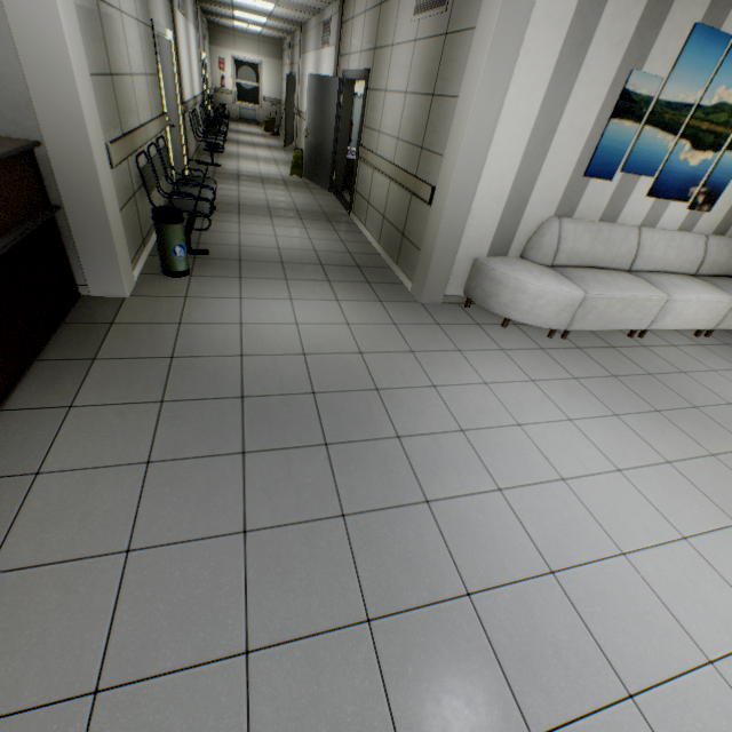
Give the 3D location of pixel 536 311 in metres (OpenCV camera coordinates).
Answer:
(1.79, -0.57, 3.82)

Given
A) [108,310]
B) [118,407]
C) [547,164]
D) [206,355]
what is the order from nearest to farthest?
[118,407] < [206,355] < [108,310] < [547,164]

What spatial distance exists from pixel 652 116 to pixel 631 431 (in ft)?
10.5

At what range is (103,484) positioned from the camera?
189 cm

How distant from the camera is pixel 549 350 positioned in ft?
12.7

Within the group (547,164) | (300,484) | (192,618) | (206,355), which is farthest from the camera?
(547,164)

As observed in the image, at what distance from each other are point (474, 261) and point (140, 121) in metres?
4.03

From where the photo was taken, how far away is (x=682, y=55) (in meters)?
3.40

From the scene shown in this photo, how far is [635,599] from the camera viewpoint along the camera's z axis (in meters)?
1.85

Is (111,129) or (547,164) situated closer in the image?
(111,129)

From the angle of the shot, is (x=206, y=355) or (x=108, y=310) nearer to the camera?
(x=206, y=355)

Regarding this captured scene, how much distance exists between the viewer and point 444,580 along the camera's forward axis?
1773 millimetres

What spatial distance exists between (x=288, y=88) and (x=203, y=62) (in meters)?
2.87

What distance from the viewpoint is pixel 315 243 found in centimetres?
539

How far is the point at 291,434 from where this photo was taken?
2.36 metres

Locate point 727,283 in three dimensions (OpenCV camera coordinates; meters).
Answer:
(4.75, -1.09, 4.80)

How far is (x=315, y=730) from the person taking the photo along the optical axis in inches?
50.6

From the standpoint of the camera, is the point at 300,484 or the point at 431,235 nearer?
the point at 300,484

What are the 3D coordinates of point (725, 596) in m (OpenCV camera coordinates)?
(1.91, 1.22, 1.94)

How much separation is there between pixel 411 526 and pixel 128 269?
332 centimetres

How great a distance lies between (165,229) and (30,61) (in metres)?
1.36

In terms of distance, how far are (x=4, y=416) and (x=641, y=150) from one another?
19.3 feet

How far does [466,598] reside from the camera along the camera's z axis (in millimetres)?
1722
